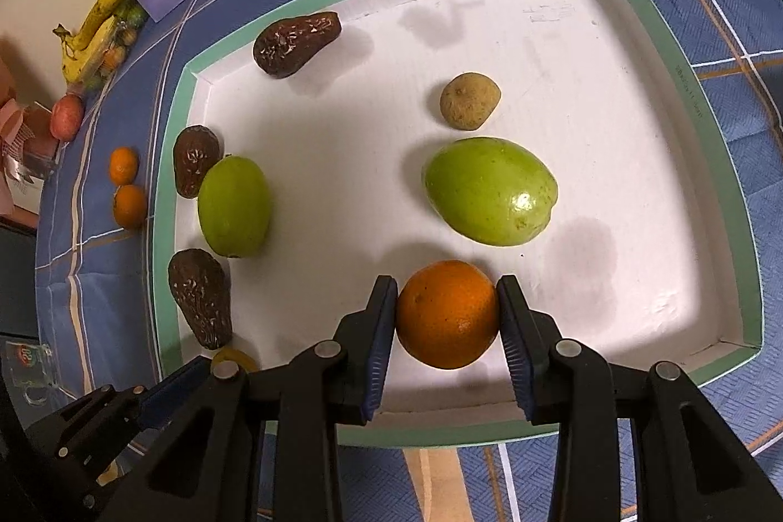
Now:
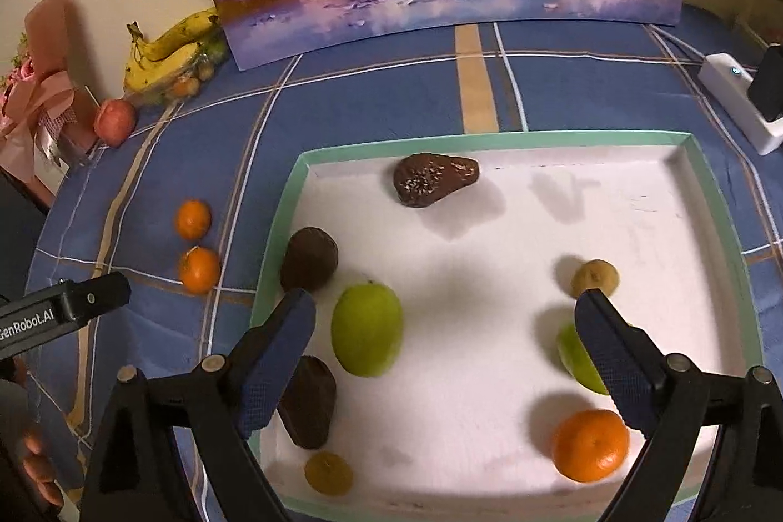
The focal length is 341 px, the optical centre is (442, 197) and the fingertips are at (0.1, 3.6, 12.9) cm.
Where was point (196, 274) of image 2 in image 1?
[126, 211]
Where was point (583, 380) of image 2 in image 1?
[449, 217]
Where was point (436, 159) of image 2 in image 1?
[291, 21]
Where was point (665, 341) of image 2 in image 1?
[589, 172]
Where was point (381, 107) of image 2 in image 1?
[262, 0]
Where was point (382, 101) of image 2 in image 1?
out of view
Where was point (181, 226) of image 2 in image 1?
[113, 176]
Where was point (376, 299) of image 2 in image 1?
[226, 169]
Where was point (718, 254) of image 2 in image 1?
[655, 62]
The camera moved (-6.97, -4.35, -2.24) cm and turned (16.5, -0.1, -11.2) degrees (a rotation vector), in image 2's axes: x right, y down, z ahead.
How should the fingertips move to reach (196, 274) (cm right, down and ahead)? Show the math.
Match in image 1: (126, 211)
Lens distortion: too large to triangulate
Depth by eye ≈ 19.8 cm
Right of the camera ≈ -18.0 cm
Down from the camera ≈ 5.7 cm
Offset = (right, down, depth) - fingertips = (-18.0, 5.7, 19.8) - (0.1, 3.6, 12.9) = (-18.1, 2.1, 6.9) cm
Between the fingers? no
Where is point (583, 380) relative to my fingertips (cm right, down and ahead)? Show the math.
Match in image 1: (449, 217)
Lens distortion: too large to triangulate
Depth by eye ≈ 13.9 cm
Right of the camera ≈ 6.9 cm
Down from the camera ≈ 8.9 cm
Offset = (right, down, depth) - fingertips = (6.9, 8.9, 13.9) - (0.1, 3.6, 12.9) = (6.8, 5.3, 1.0) cm
Between the fingers? no
